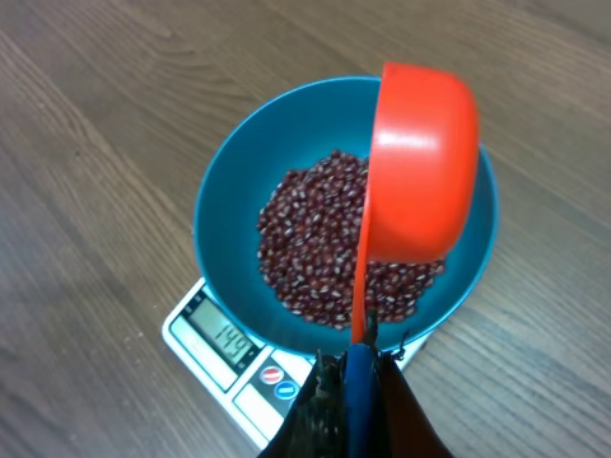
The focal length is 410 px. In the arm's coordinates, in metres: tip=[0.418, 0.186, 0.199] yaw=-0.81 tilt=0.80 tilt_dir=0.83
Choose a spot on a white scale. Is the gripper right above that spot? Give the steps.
White scale: at (251, 374)
Going straight down, the gripper lands at: (390, 384)
Error right in the picture ≈ -0.094 m
Error up in the picture ≈ 0.005 m
Picture right, in the arm's axes = (cos(yaw), sin(yaw)) = (cos(-0.81), sin(-0.81)) = (0.689, -0.724)
Picture up, in the arm's axes = (-sin(yaw), cos(yaw)) = (0.724, 0.689)
Move = error right · picture right + error up · picture up = -0.094 · (0.689, -0.724) + 0.005 · (0.724, 0.689) = (-0.061, 0.072) m
New position = tip + move = (0.418, 0.186) + (-0.061, 0.072) = (0.357, 0.258) m
Length of the move = √((-0.061)² + 0.072²) = 0.094 m
Lined up (within 0.02 m)? 0.094 ≥ 0.02, so no
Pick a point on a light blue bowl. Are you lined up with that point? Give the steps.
Light blue bowl: at (316, 120)
Going straight down, the gripper lands at: (390, 384)
Error right in the picture ≈ -0.045 m
Error up in the picture ≈ 0.164 m
Picture right, in the arm's axes = (cos(yaw), sin(yaw)) = (cos(-0.81), sin(-0.81)) = (0.689, -0.724)
Picture up, in the arm's axes = (-sin(yaw), cos(yaw)) = (0.724, 0.689)
Move = error right · picture right + error up · picture up = -0.045 · (0.689, -0.724) + 0.164 · (0.724, 0.689) = (0.088, 0.146) m
New position = tip + move = (0.418, 0.186) + (0.088, 0.146) = (0.506, 0.332) m
Length of the move = √(0.088² + 0.146²) = 0.170 m
Lined up (within 0.02 m)? 0.170 ≥ 0.02, so no
